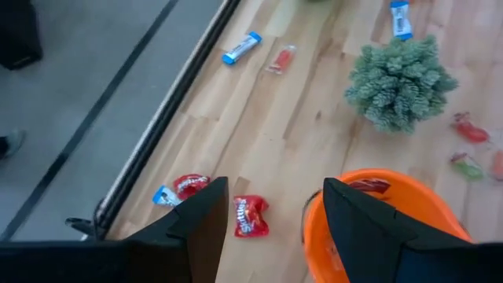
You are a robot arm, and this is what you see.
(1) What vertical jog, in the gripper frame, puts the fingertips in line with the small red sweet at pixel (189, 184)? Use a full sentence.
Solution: In the gripper's own frame, the vertical correction needed to align with the small red sweet at pixel (189, 184) is 0.159m down.
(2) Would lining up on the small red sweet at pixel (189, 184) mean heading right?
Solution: nope
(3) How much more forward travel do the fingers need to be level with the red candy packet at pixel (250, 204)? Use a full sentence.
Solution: Ignoring sideways offset, the red candy packet at pixel (250, 204) is ahead of the fingertips along the gripper's axis by 0.261m.
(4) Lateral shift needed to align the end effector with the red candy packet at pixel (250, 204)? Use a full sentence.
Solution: In the left-right direction, the red candy packet at pixel (250, 204) is displaced from the claw by 0.017m left.
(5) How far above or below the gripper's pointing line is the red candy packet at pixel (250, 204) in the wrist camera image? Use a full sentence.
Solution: In the gripper frame, the vertical correction needed to align with the red candy packet at pixel (250, 204) is 0.180m down.
